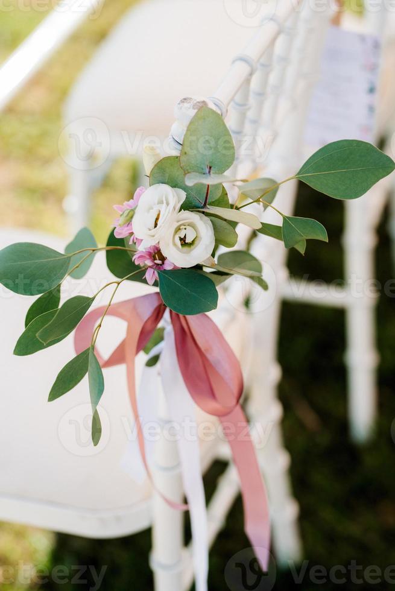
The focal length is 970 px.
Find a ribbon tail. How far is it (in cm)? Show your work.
Position in the image: (249, 484)
Edges: (235, 407), (266, 570)
Apparent size = sqrt((266 - 235)^2 + (570 - 407)^2) = 166 px
Real size ≈ 18.6 cm
Distance from the camera = focal length * real size / apparent size = 970 * 18.6 / 166 = 108.7 cm
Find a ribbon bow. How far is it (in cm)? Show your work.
Position in the image: (202, 385)
Edges: (134, 298), (267, 565)
Apparent size = sqrt((267 - 134)^2 + (565 - 298)^2) = 298 px
Real size ≈ 30.8 cm
Distance from the camera = focal length * real size / apparent size = 970 * 30.8 / 298 = 100.3 cm
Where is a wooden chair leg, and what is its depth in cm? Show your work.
Position in the image: (272, 439)
Edges: (280, 271), (287, 565)
Apparent size = sqrt((287 - 280)^2 + (565 - 271)^2) = 294 px
Real size ≈ 43.7 cm
Distance from the camera = focal length * real size / apparent size = 970 * 43.7 / 294 = 144.2 cm
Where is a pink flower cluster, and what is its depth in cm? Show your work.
Position in the image: (150, 252)
Edges: (123, 204), (157, 278)
Apparent size = sqrt((157 - 123)^2 + (278 - 204)^2) = 81 px
Real size ≈ 7.5 cm
Distance from the camera = focal length * real size / apparent size = 970 * 7.5 / 81 = 89.8 cm
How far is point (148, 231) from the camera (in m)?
0.853
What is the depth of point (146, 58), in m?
1.623
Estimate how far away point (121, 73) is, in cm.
160.4
